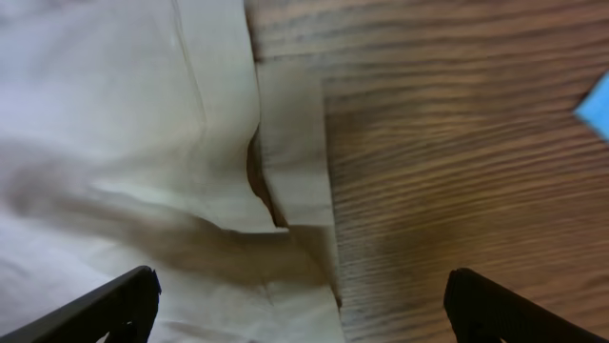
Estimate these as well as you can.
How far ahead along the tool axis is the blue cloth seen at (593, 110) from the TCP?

roughly 78 mm

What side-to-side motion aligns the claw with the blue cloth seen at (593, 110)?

142 mm right

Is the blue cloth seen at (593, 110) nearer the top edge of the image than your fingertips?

yes

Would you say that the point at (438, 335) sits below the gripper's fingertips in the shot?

yes

